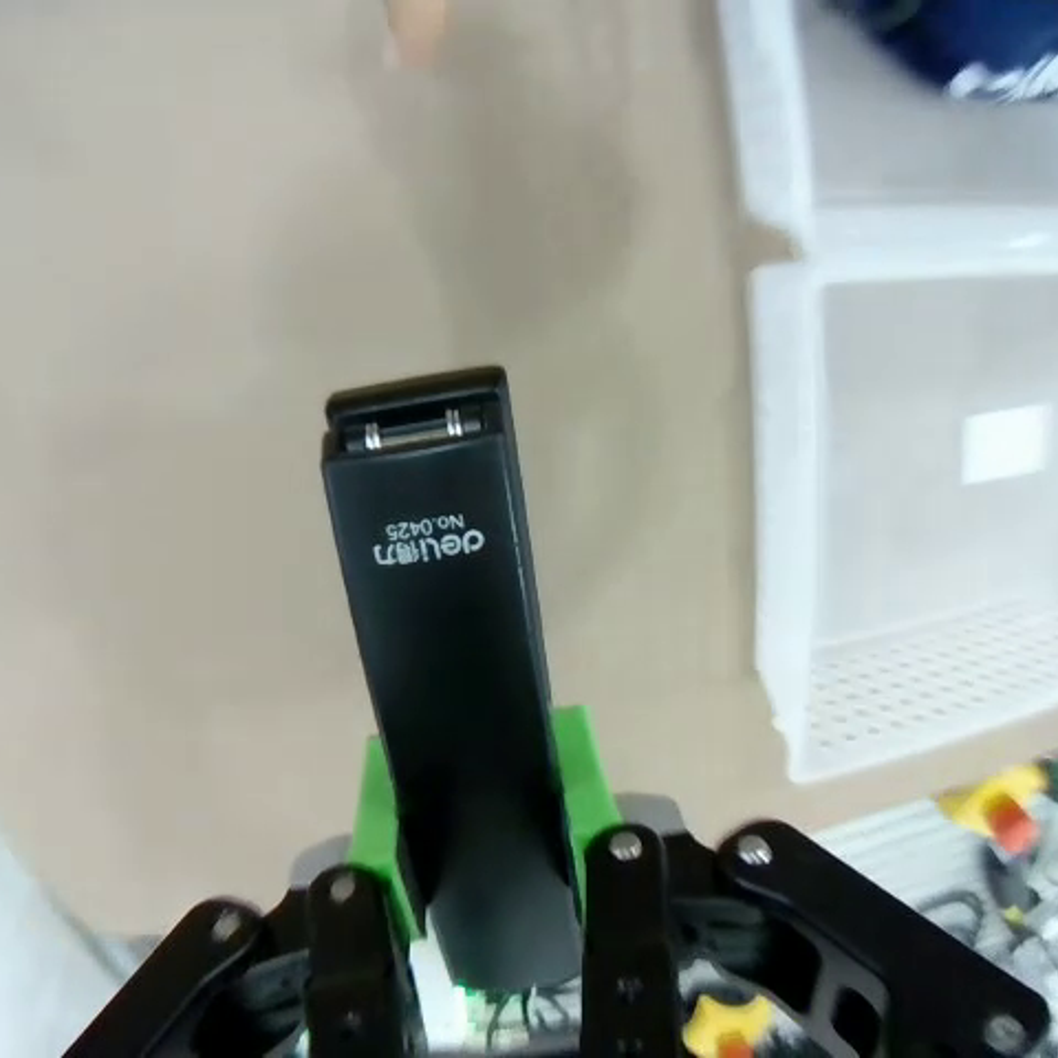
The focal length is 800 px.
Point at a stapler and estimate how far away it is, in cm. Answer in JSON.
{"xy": [439, 640], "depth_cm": 11.7}
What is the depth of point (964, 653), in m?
0.345
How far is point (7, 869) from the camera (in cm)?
148.4
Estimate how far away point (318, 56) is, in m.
0.248
